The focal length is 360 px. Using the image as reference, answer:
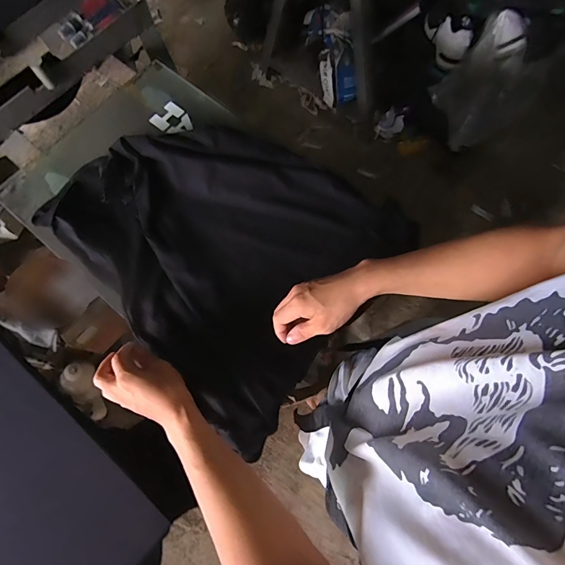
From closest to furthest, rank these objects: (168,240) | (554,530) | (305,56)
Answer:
(554,530) < (168,240) < (305,56)

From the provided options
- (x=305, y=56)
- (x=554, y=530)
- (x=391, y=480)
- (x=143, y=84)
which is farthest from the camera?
(x=305, y=56)

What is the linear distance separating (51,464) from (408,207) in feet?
5.219

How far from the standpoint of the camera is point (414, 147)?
1656 mm

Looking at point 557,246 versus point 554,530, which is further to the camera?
point 557,246

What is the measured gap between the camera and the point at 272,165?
2.037 ft

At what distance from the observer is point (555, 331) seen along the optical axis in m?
0.271

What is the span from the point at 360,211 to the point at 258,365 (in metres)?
0.301

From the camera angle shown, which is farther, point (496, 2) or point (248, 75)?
point (248, 75)

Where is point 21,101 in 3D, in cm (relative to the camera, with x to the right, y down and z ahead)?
(-48.8, -33.8, 67.7)

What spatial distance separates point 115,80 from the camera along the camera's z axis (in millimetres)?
714

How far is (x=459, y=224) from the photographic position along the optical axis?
5.326 feet

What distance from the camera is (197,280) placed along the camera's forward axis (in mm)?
576

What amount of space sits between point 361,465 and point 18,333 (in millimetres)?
1125

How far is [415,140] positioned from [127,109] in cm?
135.7

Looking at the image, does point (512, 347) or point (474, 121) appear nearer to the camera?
point (512, 347)

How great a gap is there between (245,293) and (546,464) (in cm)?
43.8

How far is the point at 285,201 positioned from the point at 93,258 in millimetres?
325

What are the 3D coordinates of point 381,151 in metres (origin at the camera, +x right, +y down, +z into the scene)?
(0.459, -0.609, 1.680)

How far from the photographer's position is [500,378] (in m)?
0.286

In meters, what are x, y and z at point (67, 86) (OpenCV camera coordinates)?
(-0.424, -0.386, 0.713)

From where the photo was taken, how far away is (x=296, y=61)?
167.8 cm

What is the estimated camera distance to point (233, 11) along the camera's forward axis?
1739mm
